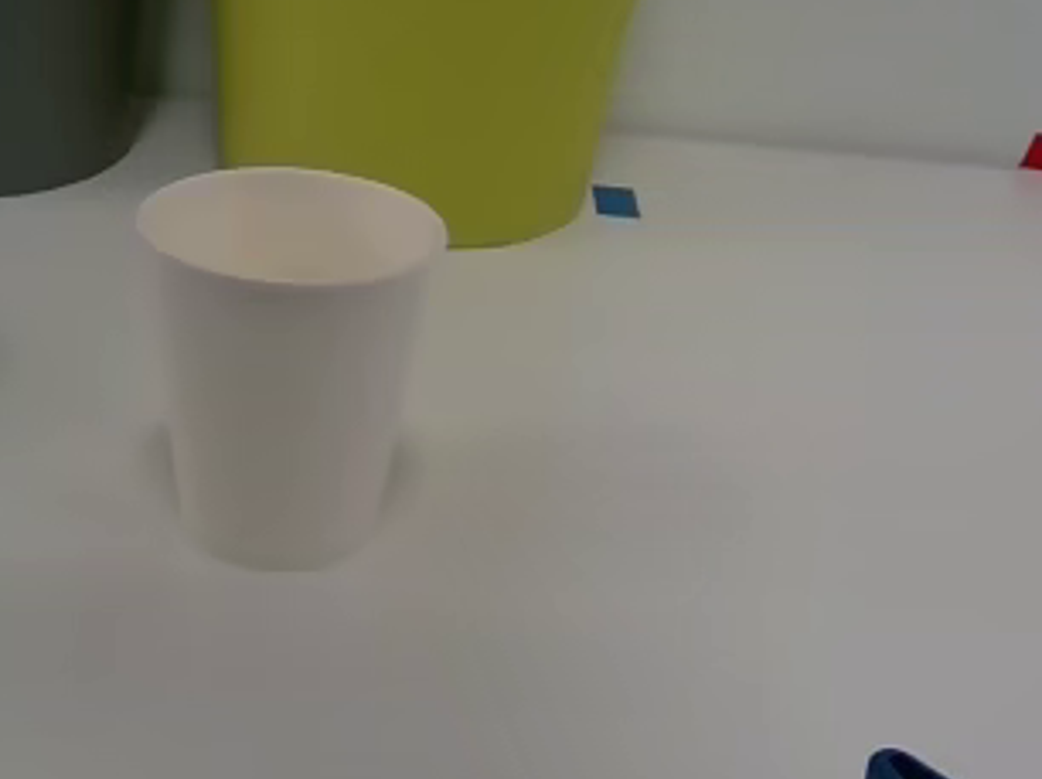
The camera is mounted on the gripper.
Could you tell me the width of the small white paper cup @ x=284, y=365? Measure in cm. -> 5.7 centimeters
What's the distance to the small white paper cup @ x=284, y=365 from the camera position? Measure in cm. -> 29.1 centimeters
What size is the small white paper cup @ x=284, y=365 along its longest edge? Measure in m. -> 0.101 meters
